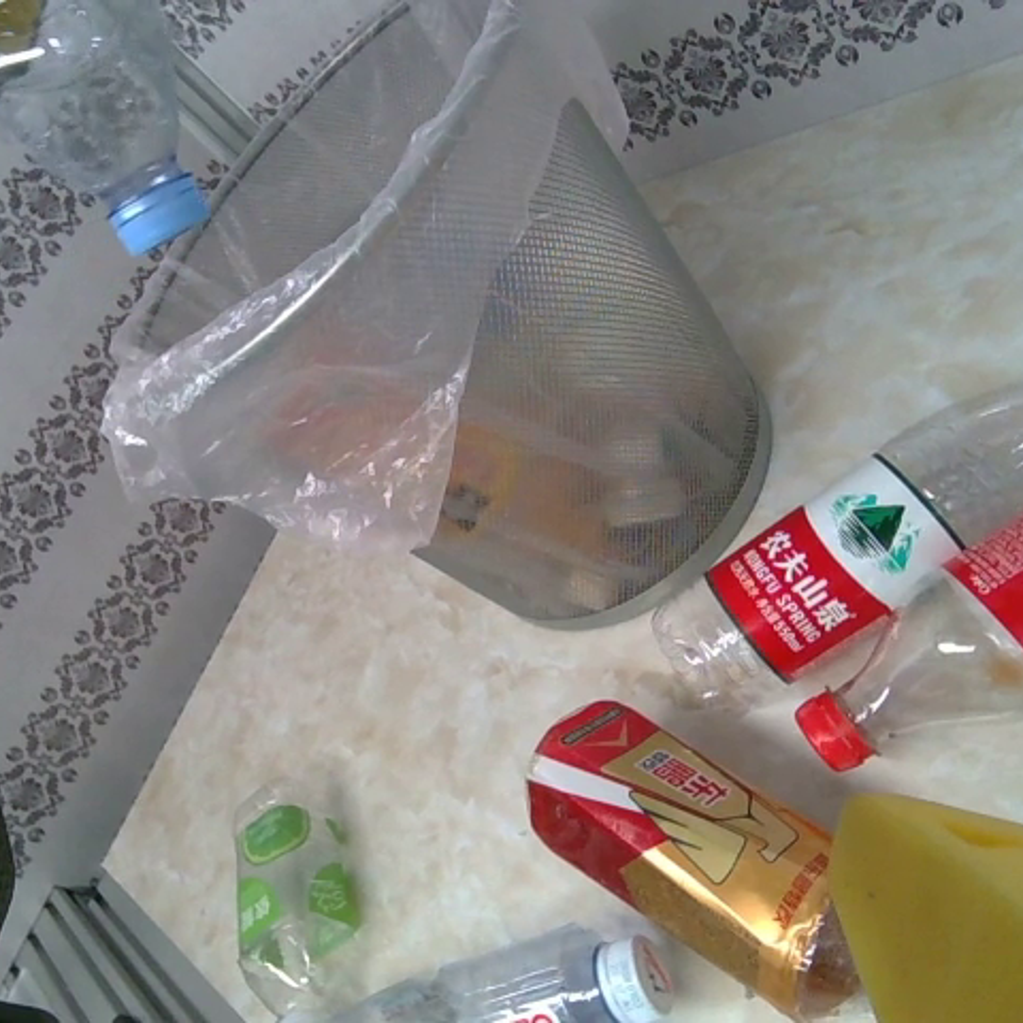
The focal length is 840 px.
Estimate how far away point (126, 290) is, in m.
0.81
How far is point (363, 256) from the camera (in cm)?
29.5
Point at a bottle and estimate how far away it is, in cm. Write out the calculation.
Position in the image: (849, 555)
Opposite edges: (851, 474), (924, 576)
Size in pixels = √((924 − 851)² + (576 − 474)²) = 125 px
Actual size ≈ 5.1 cm
Depth = focal length × actual size / size in pixels = 840 × 5.1 / 125 = 34.3 cm
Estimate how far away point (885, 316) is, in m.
0.47
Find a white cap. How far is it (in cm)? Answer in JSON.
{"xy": [631, 970], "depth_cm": 33.5}
